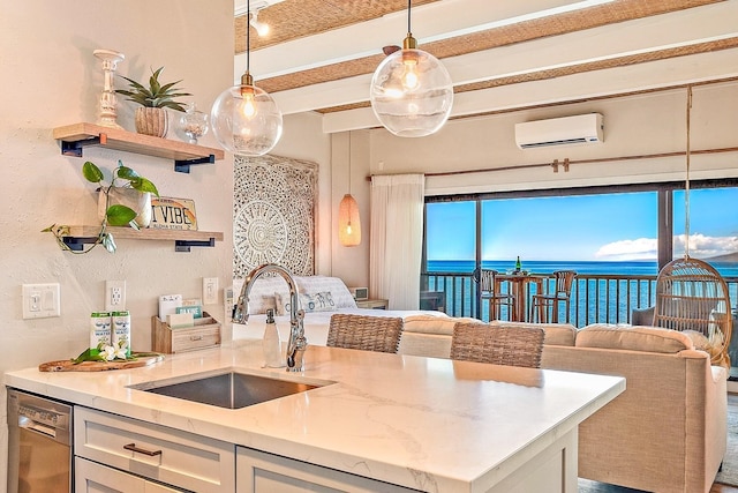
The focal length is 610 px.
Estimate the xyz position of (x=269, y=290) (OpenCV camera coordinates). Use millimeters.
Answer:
(-982, 432, 5977)

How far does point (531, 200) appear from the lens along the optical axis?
7668mm

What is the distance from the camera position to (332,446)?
122 cm

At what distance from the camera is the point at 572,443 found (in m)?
1.60

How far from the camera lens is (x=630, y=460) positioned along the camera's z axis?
10.1 feet

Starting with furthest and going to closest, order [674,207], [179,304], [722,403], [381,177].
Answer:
[381,177]
[674,207]
[722,403]
[179,304]

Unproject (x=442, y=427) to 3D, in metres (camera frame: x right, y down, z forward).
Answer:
(0.16, 0.40, 1.35)

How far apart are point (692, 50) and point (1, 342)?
16.8 feet

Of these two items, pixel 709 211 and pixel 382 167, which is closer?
pixel 709 211

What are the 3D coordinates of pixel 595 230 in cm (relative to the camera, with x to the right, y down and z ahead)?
(280, -20, 750)

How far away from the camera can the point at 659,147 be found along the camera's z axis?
600 centimetres

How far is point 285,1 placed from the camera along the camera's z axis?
12.5 feet

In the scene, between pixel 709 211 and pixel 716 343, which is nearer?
pixel 716 343

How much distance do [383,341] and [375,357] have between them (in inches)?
12.0

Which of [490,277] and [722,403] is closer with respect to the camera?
[722,403]

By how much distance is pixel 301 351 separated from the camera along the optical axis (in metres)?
2.02

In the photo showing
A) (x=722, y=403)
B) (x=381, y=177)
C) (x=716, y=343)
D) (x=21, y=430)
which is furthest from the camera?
(x=381, y=177)

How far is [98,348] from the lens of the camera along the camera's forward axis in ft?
7.06

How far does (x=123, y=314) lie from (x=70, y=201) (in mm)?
454

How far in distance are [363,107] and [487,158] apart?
5.08ft

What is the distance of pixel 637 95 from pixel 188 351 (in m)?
5.35

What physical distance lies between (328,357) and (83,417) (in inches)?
34.1

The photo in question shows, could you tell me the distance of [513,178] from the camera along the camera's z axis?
6820 mm
